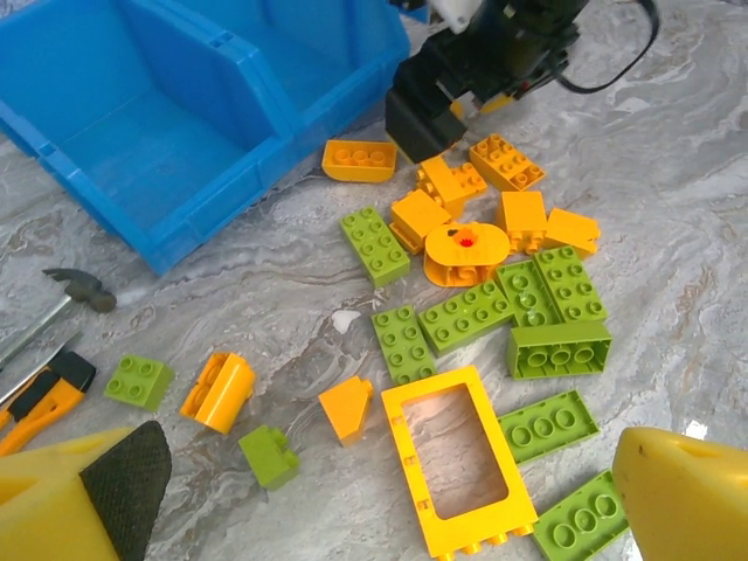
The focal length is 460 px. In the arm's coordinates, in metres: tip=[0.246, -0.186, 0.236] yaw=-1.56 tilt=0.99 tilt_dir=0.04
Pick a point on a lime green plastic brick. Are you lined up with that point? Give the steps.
Lime green plastic brick: pixel (573, 528)
Going straight down, the gripper lands at: (406, 521)
Offset right in the image: about 0.098 m
Offset up in the image: about -0.004 m
Image right, in the arm's axes = (cos(yaw), sin(yaw)) = (cos(-1.56), sin(-1.56)) = (0.011, -1.000)
Image up, in the arm's axes = (-sin(yaw), cos(yaw)) = (1.000, 0.011)
Move = offset right * image right + offset up * image up = 0.098 * (0.011, -1.000) + (-0.004) * (1.000, 0.011) = (-0.003, -0.098) m
Target = tip + move = (0.246, -0.186) + (-0.003, -0.098) = (0.243, -0.284) m
Distance to move = sqrt((-0.003)^2 + (-0.098)^2) = 0.098 m
Lined up (within 0.02 m)? 0.098 >= 0.02, so no
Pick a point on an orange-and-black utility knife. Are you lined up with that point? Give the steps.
Orange-and-black utility knife: pixel (44, 394)
Going straight down, the gripper lands at: (406, 521)
Offset right in the image: about -0.250 m
Offset up in the image: about 0.078 m
Image right, in the arm's axes = (cos(yaw), sin(yaw)) = (cos(-1.56), sin(-1.56)) = (0.011, -1.000)
Image up, in the arm's axes = (-sin(yaw), cos(yaw)) = (1.000, 0.011)
Move = offset right * image right + offset up * image up = -0.250 * (0.011, -1.000) + 0.078 * (1.000, 0.011) = (0.075, 0.251) m
Target = tip + move = (0.246, -0.186) + (0.075, 0.251) = (0.321, 0.065) m
Distance to move = sqrt(0.075^2 + 0.251^2) = 0.262 m
Lined up (within 0.02 m)? 0.262 >= 0.02, so no
